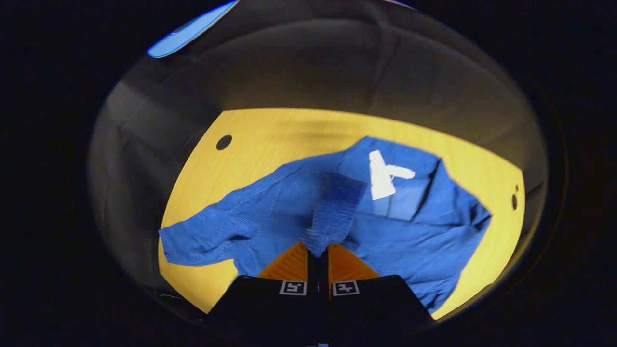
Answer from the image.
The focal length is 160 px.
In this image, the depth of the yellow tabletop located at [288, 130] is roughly 0.344 m.
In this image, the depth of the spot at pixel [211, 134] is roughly 0.415 m.
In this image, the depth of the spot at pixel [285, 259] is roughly 0.101 m.
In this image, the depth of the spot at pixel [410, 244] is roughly 0.185 m.
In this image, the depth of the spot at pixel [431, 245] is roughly 0.172 m.
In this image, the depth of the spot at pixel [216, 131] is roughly 0.415 m.
